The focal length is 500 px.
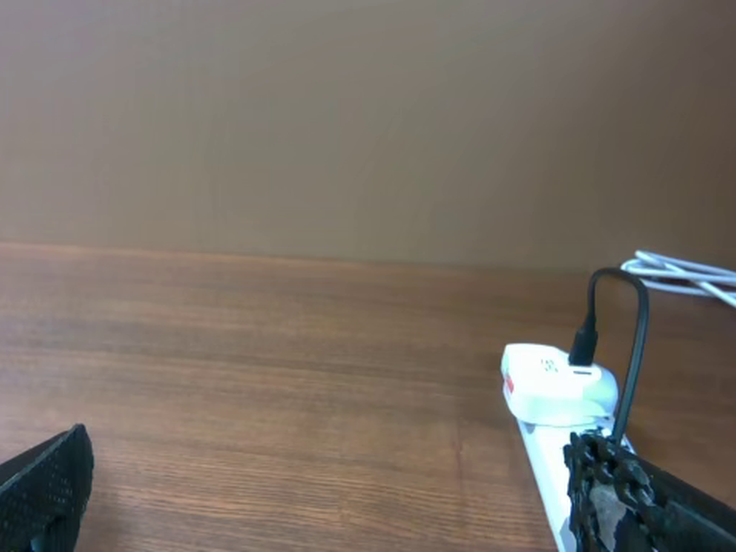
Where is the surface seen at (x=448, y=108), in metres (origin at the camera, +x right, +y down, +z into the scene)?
(0.088, -0.186, 0.558)

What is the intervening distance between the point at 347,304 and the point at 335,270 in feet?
0.28

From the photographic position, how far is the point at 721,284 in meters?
0.60

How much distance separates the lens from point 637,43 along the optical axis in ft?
1.73

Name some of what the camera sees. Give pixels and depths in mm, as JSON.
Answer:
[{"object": "black plug", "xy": [583, 345], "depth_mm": 352}]

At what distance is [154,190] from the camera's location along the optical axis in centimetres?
60.6

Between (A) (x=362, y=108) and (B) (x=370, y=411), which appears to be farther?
(A) (x=362, y=108)

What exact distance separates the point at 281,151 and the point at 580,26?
1.122 feet

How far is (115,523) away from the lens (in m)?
0.28

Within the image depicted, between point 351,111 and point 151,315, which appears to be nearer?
point 151,315

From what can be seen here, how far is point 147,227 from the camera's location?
0.63 meters

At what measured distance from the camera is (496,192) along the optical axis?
0.60 m

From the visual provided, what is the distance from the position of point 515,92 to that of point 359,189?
20.2cm

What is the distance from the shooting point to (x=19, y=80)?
0.55 m

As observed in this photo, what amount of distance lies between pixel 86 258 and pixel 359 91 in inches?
15.66

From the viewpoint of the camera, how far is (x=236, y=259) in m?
0.63

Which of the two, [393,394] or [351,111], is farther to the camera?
[351,111]

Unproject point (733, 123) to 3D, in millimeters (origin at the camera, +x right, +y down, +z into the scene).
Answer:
(392, -165, 560)
